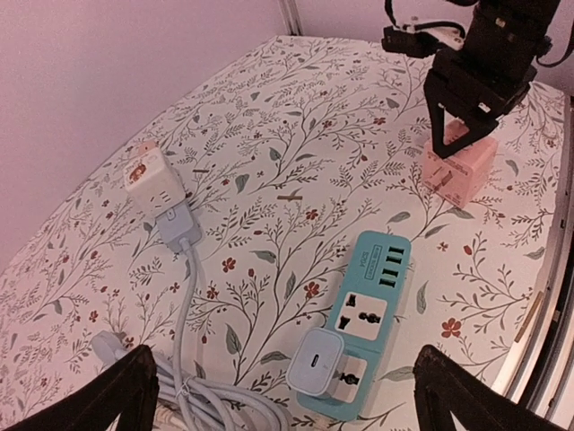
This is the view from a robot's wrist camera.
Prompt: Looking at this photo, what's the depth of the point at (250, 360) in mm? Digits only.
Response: 249

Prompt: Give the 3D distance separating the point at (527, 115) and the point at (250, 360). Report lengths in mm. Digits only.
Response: 484

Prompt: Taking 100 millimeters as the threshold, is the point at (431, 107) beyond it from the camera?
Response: Yes

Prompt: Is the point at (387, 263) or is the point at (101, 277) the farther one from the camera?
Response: point at (101, 277)

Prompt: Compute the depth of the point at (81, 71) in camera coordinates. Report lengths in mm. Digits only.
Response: 449

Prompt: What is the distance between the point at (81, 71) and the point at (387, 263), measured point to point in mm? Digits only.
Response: 598

